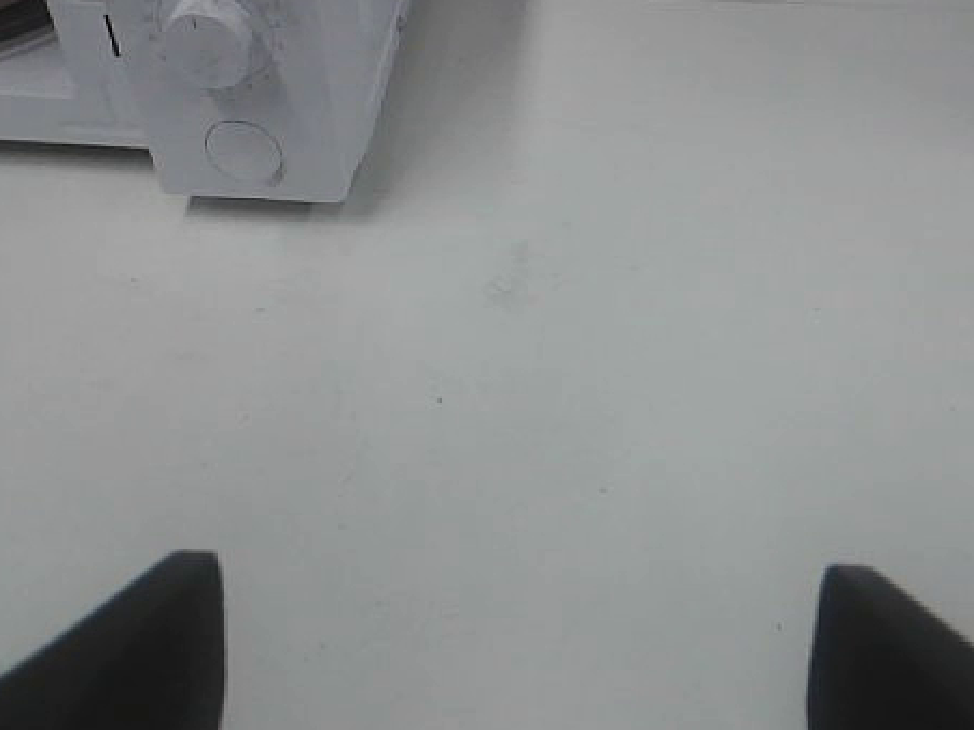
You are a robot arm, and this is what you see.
Would nudging the camera rightward bring the timer knob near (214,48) closer to the middle of the view?
no
A crop window starts centred on the image; to bring it closer to the timer knob, should it slide right or left?
left
